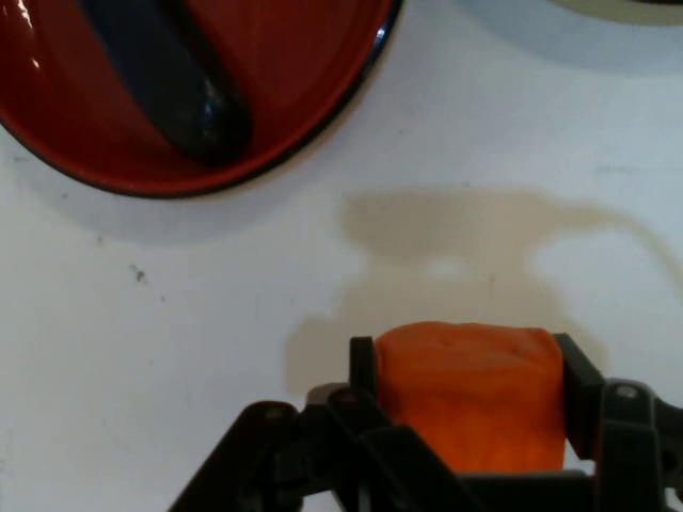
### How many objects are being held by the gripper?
The gripper is holding one object.

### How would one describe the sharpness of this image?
Somewhat soft and slightly blurred.

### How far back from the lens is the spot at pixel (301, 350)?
32.1 centimetres

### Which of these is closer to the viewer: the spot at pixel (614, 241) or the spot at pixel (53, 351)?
the spot at pixel (614, 241)

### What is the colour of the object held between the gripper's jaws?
The object held between the jaws is orange.

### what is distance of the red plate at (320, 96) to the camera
29.5 centimetres

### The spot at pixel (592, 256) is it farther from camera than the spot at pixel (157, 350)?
no

